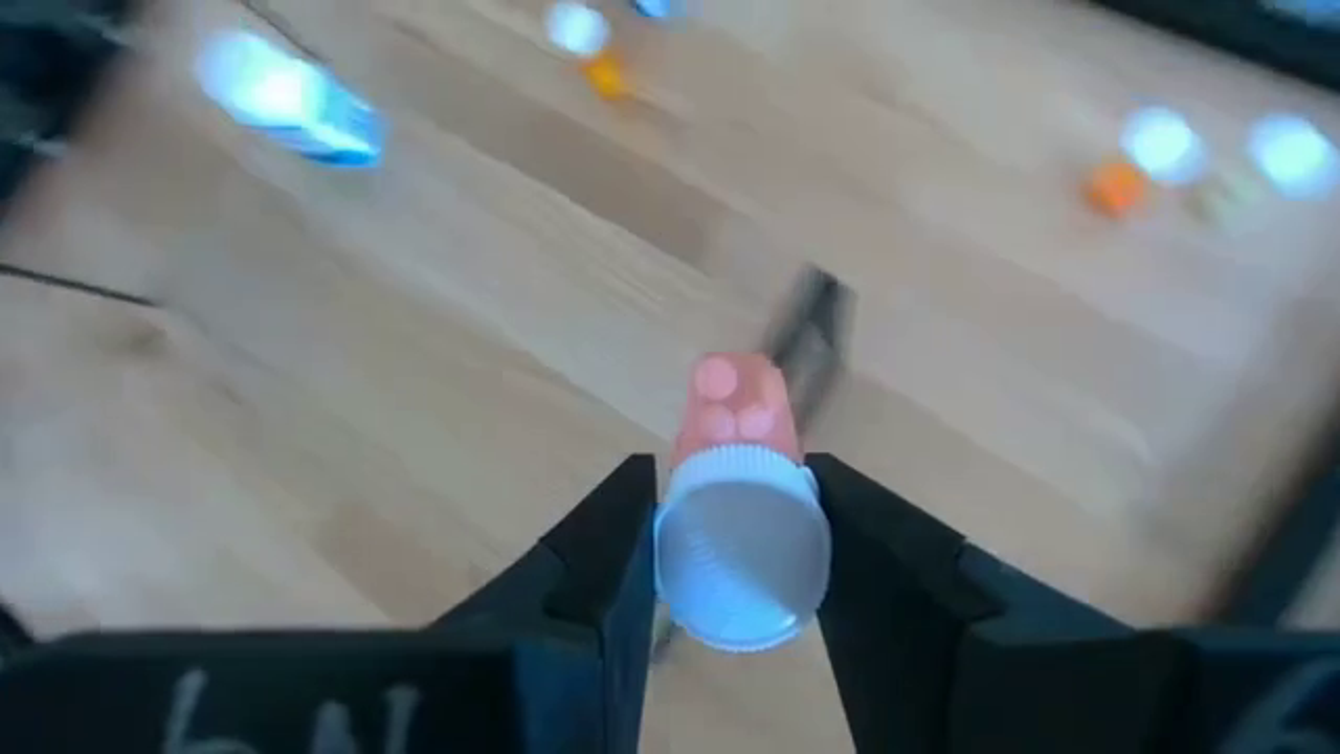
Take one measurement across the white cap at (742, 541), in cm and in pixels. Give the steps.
Actual size ≈ 2.9 cm
Edge pixels: (742, 445), (742, 650)
Apparent size = 650 - 445 = 205 px
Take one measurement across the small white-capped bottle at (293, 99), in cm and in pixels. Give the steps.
Actual size ≈ 4.5 cm
Edge pixels: (275, 136), (311, 63)
Apparent size = sqrt((311 - 275)^2 + (136 - 63)^2) = 81 px
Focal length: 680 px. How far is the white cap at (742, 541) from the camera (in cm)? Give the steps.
Distance = focal length * actual size / apparent size = 680 * 2.9 / 205 = 9.6 cm
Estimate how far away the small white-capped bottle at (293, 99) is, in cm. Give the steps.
Distance = focal length * actual size / apparent size = 680 * 4.5 / 81 = 37.8 cm
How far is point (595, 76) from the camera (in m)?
0.436
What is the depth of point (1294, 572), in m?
0.315
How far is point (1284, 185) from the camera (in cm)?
32.3
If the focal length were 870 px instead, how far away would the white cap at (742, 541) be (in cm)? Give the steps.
Distance = focal length * actual size / apparent size = 870 * 2.9 / 205 = 12.3 cm
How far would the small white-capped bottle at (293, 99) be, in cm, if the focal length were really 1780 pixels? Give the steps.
Distance = focal length * actual size / apparent size = 1780 * 4.5 / 81 = 98.9 cm
